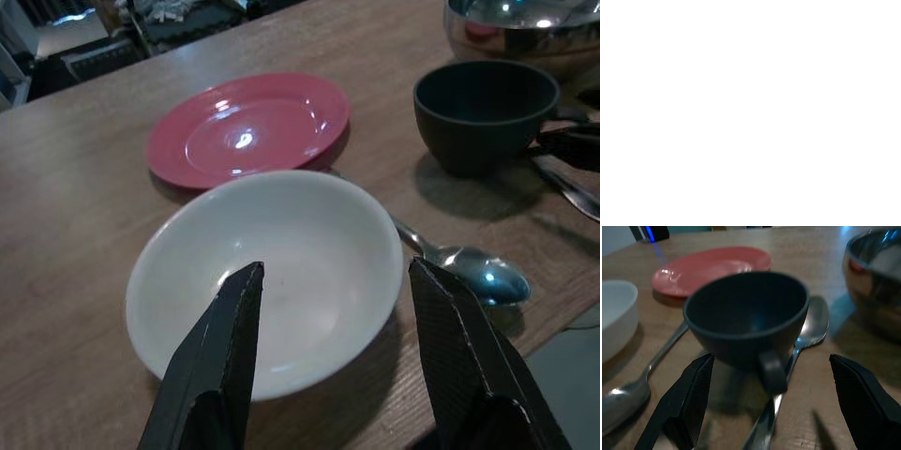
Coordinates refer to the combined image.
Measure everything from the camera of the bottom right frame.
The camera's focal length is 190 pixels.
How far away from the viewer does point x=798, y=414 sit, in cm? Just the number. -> 13.1
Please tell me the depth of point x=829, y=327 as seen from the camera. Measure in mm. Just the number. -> 199
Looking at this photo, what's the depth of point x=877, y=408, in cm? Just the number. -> 6.7
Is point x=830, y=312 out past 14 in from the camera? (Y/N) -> N
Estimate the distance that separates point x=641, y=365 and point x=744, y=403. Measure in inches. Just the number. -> 4.7
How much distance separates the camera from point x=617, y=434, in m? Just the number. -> 0.140
